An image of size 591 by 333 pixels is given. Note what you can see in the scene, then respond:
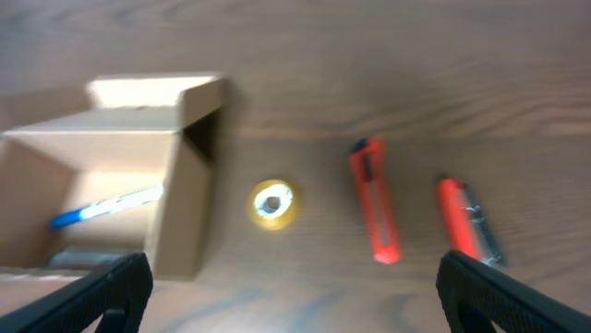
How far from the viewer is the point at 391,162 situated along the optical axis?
362 mm

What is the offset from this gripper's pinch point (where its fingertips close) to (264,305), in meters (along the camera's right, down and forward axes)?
(-0.029, 0.113, 0.219)

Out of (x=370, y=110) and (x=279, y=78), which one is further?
(x=279, y=78)

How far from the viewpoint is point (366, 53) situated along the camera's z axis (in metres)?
0.429

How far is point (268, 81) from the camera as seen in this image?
42.4 cm

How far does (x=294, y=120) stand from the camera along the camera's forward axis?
396 mm

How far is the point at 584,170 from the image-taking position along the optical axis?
338mm

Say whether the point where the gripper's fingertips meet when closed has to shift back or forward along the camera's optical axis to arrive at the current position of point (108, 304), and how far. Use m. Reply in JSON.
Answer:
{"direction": "back", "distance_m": 0.020}

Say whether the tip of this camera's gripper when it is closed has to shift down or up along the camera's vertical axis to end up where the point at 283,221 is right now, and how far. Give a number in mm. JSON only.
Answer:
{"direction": "down", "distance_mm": 28}

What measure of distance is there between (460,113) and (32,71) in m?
0.637

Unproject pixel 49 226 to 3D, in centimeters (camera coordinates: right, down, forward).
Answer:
(-29.2, 7.3, 35.5)

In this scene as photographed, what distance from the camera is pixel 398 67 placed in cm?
41.5

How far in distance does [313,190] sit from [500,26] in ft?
1.198

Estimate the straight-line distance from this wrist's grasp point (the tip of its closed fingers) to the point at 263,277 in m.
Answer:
0.247

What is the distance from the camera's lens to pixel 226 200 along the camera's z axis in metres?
0.362

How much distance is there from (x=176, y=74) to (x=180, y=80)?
0.037m

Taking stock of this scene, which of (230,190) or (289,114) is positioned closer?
(230,190)

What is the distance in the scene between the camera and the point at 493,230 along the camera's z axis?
322 millimetres

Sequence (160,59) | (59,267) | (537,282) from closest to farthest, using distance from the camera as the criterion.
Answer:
(537,282), (59,267), (160,59)

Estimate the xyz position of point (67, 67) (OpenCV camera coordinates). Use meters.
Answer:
(-0.355, -0.153, 0.468)

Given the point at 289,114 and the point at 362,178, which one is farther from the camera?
the point at 289,114

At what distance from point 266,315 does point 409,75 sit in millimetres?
349

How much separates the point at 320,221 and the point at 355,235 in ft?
0.137

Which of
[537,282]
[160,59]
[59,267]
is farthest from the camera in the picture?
[160,59]

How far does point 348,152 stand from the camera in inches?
14.66

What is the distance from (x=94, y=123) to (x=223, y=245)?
7.77 inches

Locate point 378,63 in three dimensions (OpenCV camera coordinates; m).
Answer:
(0.120, -0.143, 0.421)
